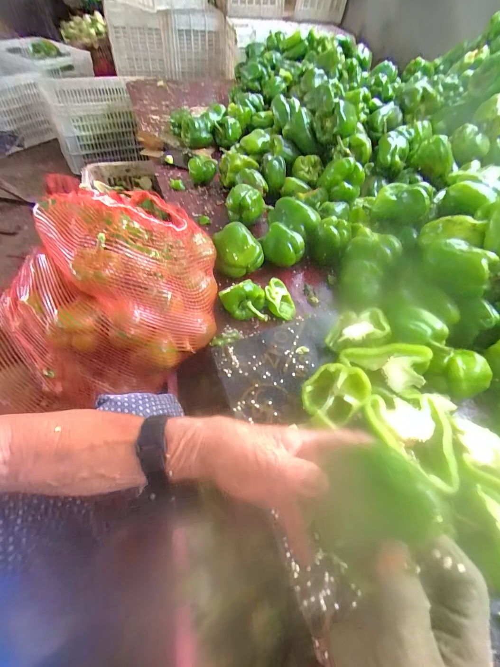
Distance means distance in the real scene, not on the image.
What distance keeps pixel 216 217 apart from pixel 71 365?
0.47 m

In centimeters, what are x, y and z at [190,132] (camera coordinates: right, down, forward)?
(-16.4, -55.8, 85.7)

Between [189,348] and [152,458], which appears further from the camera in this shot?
[189,348]

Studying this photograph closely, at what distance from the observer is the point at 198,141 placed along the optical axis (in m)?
0.91

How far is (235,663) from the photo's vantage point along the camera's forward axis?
13.32 inches

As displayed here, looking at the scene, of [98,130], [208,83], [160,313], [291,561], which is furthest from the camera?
[98,130]

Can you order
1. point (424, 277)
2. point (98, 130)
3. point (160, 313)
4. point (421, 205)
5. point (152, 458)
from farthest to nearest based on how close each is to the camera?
1. point (98, 130)
2. point (421, 205)
3. point (424, 277)
4. point (160, 313)
5. point (152, 458)

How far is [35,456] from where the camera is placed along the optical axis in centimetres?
27.3

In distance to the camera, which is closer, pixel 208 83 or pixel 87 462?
pixel 87 462

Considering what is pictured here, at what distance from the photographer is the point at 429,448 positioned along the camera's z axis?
34.8 cm

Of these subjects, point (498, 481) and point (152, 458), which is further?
point (498, 481)

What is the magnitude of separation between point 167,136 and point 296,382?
0.89 metres

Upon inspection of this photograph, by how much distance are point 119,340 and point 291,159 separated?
66.1cm

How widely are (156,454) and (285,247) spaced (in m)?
0.44

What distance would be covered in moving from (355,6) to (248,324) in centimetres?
167.0

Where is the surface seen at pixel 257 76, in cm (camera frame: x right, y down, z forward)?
(2.5, -86.7, 104.1)

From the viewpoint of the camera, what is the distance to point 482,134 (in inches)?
29.88

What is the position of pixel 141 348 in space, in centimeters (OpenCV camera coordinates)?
(-14.9, 2.0, 42.4)

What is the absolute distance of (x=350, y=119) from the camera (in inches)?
28.63

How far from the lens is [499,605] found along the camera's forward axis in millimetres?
305

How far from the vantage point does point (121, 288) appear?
40.3 cm

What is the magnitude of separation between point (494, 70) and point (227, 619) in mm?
1267

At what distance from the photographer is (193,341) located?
45.8 cm
